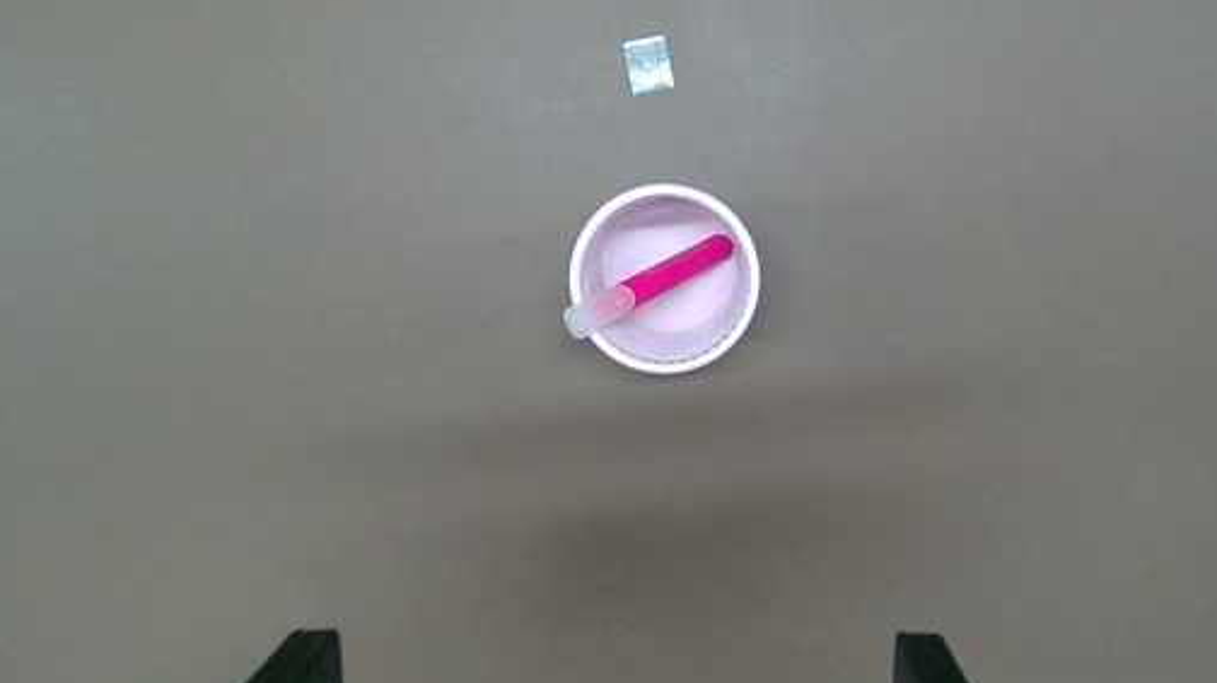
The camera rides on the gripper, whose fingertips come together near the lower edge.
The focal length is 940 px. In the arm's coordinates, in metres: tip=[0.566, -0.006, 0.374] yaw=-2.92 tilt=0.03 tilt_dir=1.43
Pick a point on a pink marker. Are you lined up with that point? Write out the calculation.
Pink marker: pixel (607, 307)
Spot straight below the gripper: (669, 347)
Error right in the picture ~ -0.028 m
Error up in the picture ~ 0.024 m
Picture right, in the arm's axes = (cos(yaw), sin(yaw)) = (cos(-2.92), sin(-2.92)) = (-0.976, -0.220)
Picture up, in the arm's axes = (-sin(yaw), cos(yaw)) = (0.220, -0.976)
Move = error right * picture right + error up * picture up = -0.028 * (-0.976, -0.220) + 0.024 * (0.220, -0.976) = (0.033, -0.017) m
New position = tip + move = (0.566, -0.006) + (0.033, -0.017) = (0.599, -0.023) m
Distance to move = sqrt(0.033**2 + (-0.017)**2) = 0.037 m
Lined up (within 0.02 m)? 0.037 >= 0.02, so no
